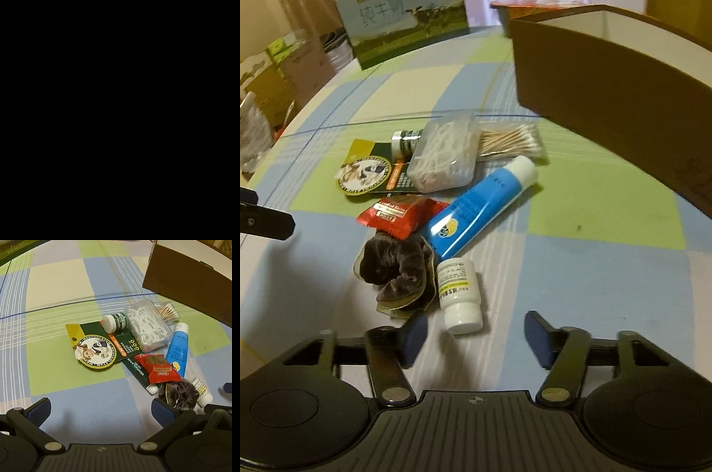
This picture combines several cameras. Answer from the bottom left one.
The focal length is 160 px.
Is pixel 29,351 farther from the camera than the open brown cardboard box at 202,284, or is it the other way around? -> open brown cardboard box at 202,284
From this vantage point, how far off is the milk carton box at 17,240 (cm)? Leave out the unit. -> 32.4
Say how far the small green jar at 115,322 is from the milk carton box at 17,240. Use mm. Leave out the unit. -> 409
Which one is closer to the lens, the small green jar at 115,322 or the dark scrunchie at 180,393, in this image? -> dark scrunchie
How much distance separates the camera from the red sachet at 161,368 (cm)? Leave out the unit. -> 22.2
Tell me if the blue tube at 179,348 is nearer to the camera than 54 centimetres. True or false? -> true
